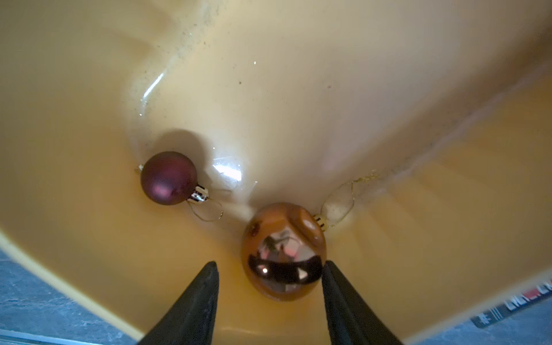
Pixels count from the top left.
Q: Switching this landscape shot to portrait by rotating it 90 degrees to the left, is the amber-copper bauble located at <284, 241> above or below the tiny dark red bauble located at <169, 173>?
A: Above
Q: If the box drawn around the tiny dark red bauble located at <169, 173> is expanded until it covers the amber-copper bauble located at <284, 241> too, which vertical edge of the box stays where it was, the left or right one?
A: Left
